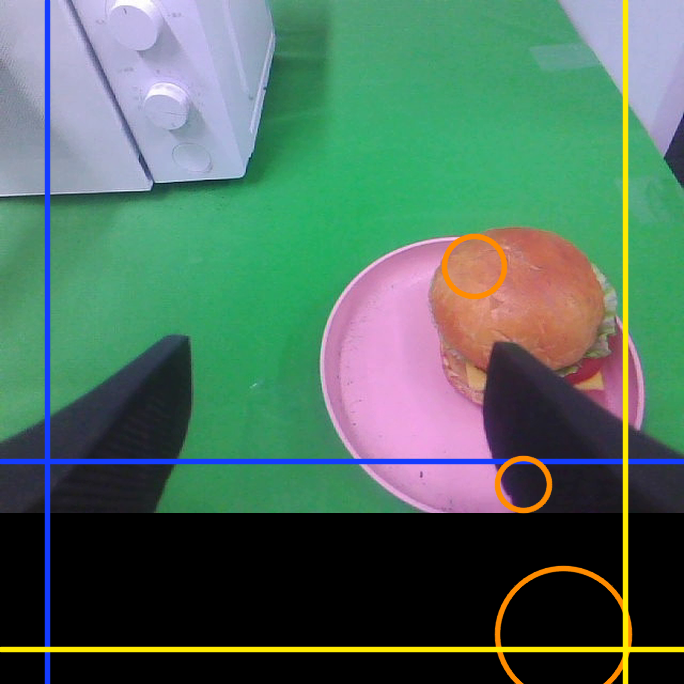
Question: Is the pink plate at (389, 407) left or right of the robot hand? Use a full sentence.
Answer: In the photo, the pink plate at (389, 407) is found to the right of the gripper.

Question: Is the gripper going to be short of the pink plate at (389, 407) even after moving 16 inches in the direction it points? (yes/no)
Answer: No.

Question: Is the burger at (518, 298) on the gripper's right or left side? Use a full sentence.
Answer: In this image, the burger at (518, 298) sits on the gripper's right.

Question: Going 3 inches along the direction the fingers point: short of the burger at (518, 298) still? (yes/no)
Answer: Yes.

